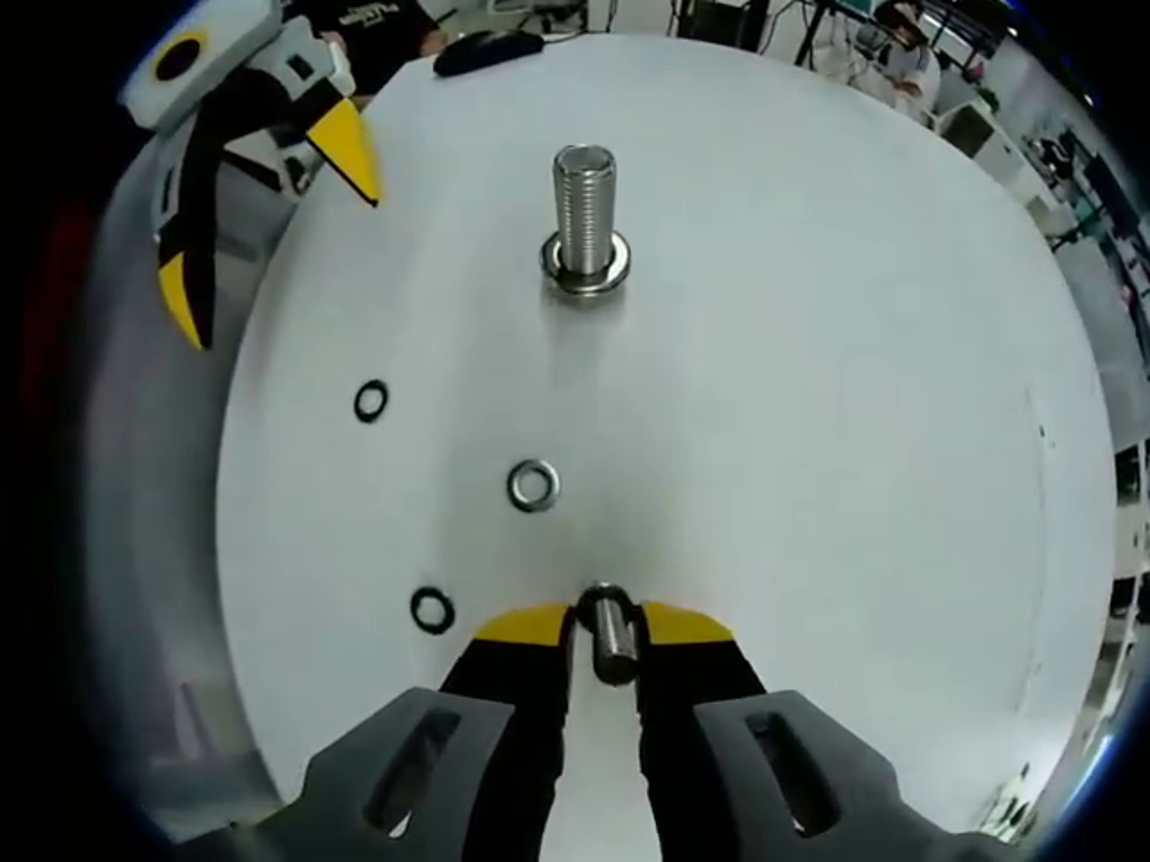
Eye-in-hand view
Q: I'd like to know the width of the small metal washer at (529, 467).
A: 1.9 cm
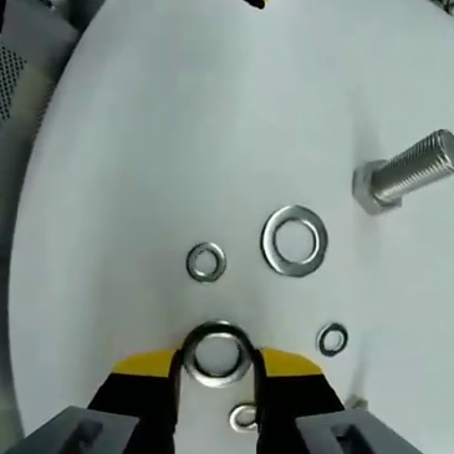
Q: I'd like to know the width of the small washer at (205, 248).
A: 1.9 cm
